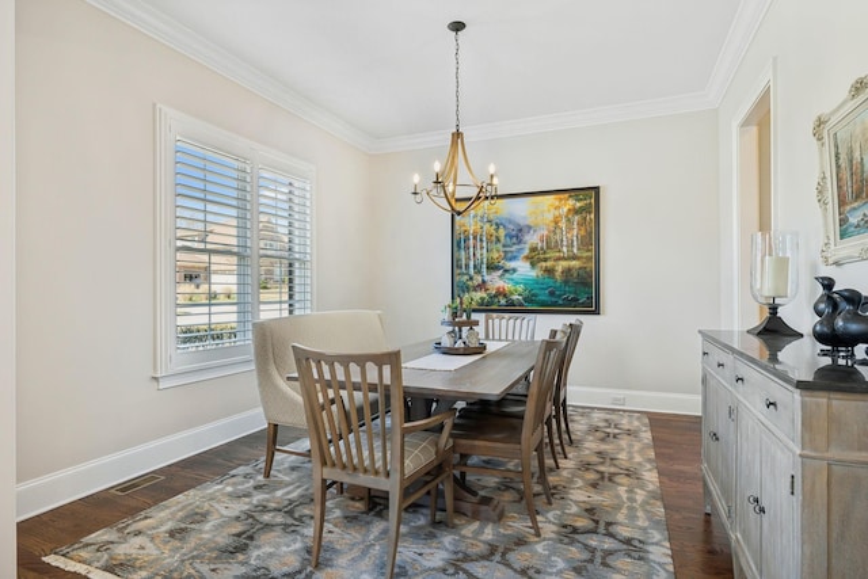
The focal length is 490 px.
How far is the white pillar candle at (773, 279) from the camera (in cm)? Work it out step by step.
Edge pixels: (776, 255), (774, 297)
Physical span ≈ 19.3 cm
Span in the image = √((776 - 774)² + (297 - 255)²) = 42 px
Depth = focal length · physical span / span in the image = 490 · 19.3 / 42 = 225.2 cm
